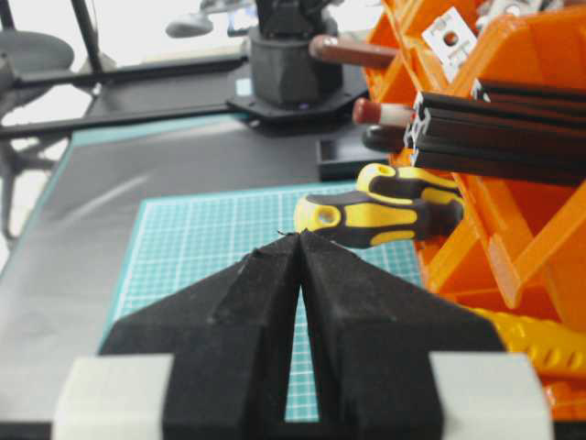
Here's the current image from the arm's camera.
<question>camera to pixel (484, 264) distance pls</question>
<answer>The camera is 0.269 m from pixel (484, 264).</answer>
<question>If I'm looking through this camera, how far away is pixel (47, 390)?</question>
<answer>Approximately 0.441 m.</answer>
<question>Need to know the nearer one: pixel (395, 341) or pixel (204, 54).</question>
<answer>Pixel (395, 341) is closest.</answer>
